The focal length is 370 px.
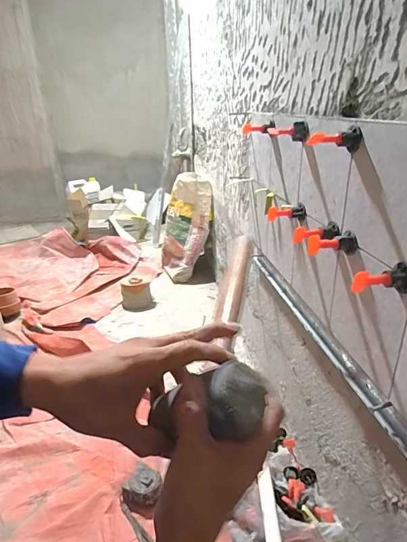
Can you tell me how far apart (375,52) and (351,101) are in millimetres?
63

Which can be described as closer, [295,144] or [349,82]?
[349,82]

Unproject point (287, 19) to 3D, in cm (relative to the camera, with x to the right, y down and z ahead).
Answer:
(14.7, -44.0, 65.4)

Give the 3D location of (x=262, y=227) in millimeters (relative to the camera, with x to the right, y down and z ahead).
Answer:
(131, -97, 831)

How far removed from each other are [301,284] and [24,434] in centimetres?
73.4

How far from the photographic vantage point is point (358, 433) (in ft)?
1.793

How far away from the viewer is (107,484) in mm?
756

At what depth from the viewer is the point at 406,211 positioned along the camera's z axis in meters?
0.376

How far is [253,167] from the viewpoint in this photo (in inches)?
35.27

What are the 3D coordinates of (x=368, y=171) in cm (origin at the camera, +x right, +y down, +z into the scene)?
(19.3, -11.6, 44.0)

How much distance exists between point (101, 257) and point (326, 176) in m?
1.424

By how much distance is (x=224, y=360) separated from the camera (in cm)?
31.2

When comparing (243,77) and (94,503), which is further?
(243,77)

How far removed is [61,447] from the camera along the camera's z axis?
0.843 meters

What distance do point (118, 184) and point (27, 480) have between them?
2.075 metres

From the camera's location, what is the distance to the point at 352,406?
1.810 feet

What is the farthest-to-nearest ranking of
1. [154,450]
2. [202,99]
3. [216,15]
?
1. [202,99]
2. [216,15]
3. [154,450]

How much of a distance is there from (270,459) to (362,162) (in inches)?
23.60

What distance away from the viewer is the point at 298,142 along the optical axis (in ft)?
2.006

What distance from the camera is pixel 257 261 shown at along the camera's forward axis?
3.081ft

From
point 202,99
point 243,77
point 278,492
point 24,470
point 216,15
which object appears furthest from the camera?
point 202,99

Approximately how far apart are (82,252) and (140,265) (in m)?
0.302
